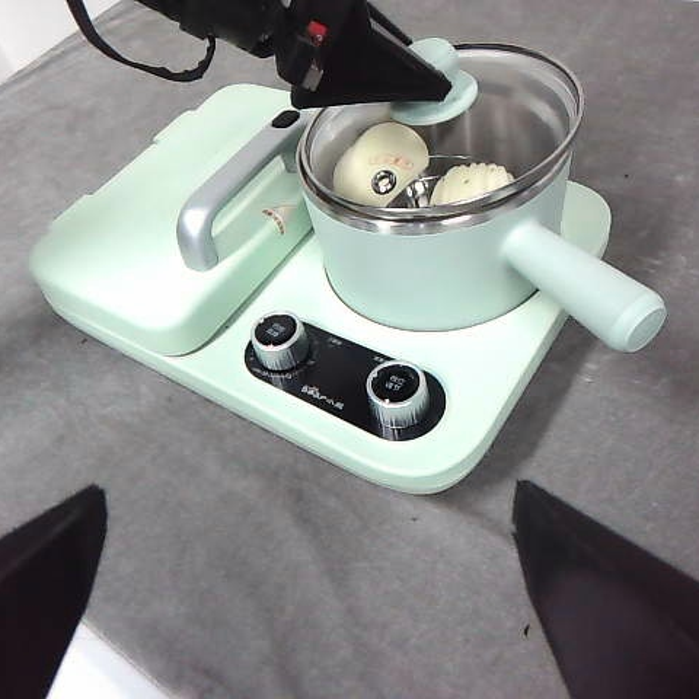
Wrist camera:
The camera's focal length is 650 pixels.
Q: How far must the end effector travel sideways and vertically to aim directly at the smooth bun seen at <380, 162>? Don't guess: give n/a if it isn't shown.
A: 4.5 cm to the right / 3.1 cm up.
